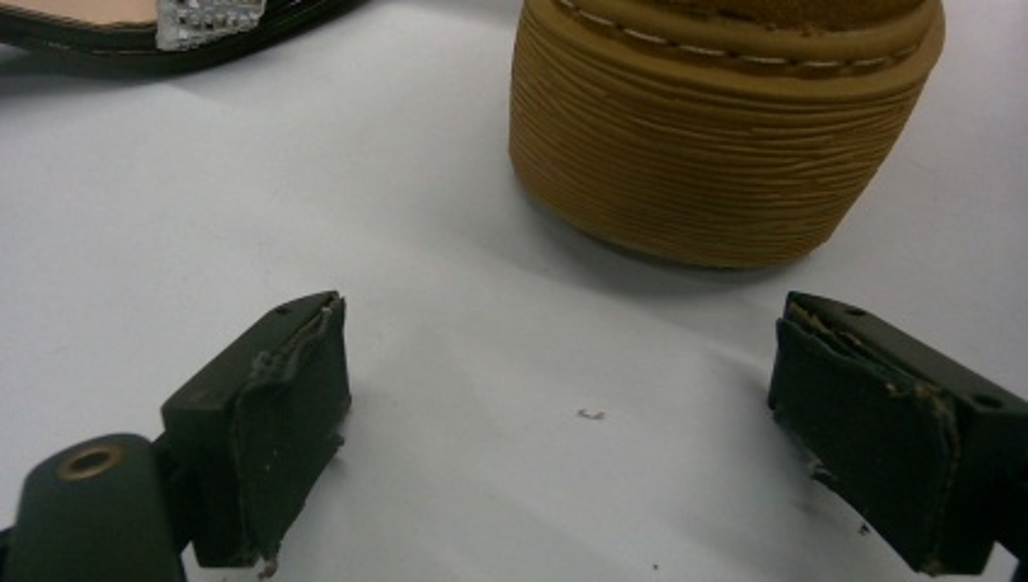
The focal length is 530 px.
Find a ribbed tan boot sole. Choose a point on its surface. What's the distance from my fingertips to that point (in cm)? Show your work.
Where the fingertips would meet: at (554, 321), depth ~ 11.2 cm
Ribbed tan boot sole: at (704, 129), depth ~ 8.9 cm
Ahead = object depth - fingertip depth = 8.9 - 11.2 = -2.3 cm
Right of the fingertips ~ 2.4 cm
Down from the fingertips ~ -3.4 cm
Straight-line distance = sqrt(ahead**2 + right**2 + down**2) = sqrt((-2.3)**2 + 2.4**2 + (-3.4)**2) = 4.8 cm
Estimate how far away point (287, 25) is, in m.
0.186
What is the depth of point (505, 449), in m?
0.096
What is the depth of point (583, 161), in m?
0.103
